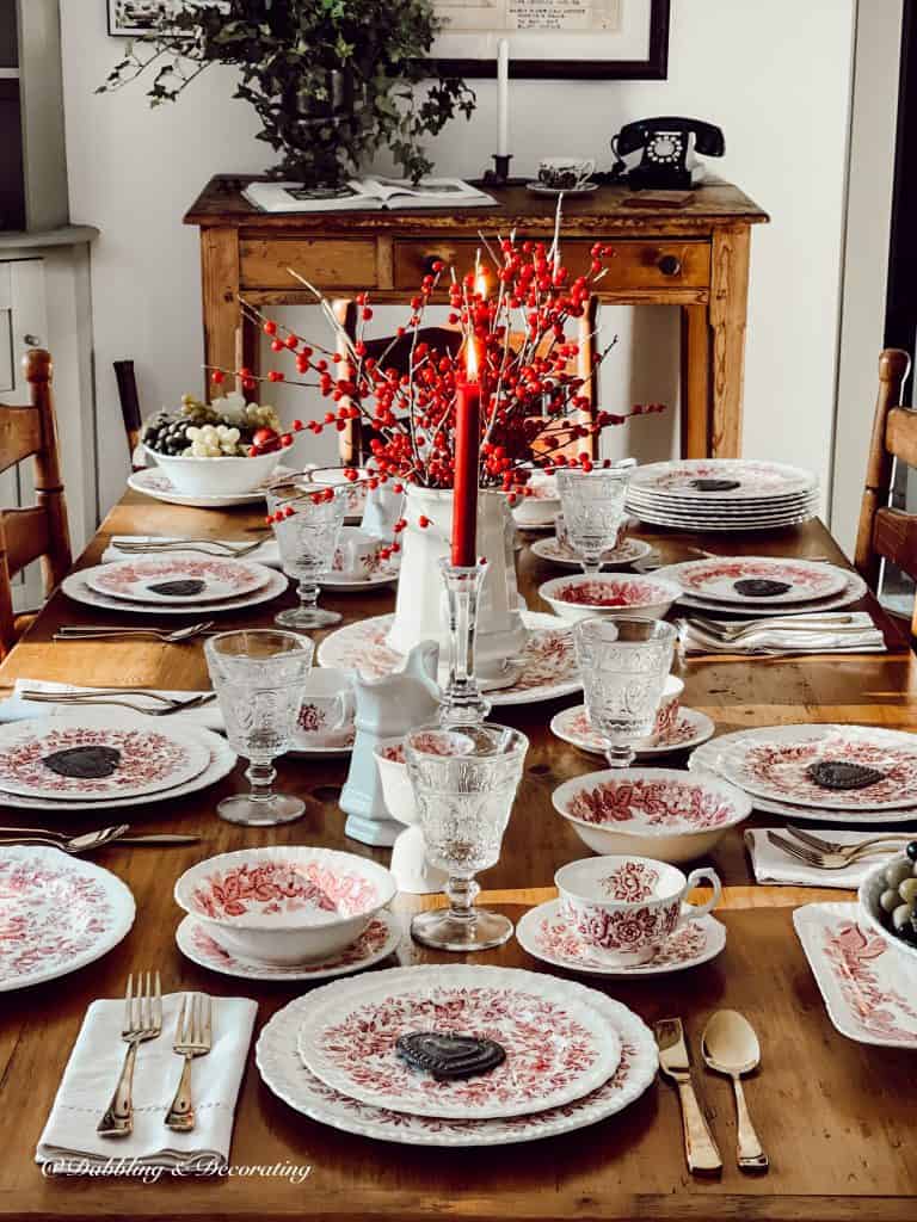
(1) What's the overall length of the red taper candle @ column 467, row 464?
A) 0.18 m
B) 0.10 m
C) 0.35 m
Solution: A
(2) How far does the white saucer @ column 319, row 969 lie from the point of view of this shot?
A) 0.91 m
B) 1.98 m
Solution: B
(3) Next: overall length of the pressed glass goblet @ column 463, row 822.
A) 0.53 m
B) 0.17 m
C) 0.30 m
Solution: B
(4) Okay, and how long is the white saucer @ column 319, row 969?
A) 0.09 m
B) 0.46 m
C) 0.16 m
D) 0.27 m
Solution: C
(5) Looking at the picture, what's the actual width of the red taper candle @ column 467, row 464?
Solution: 0.02 m.
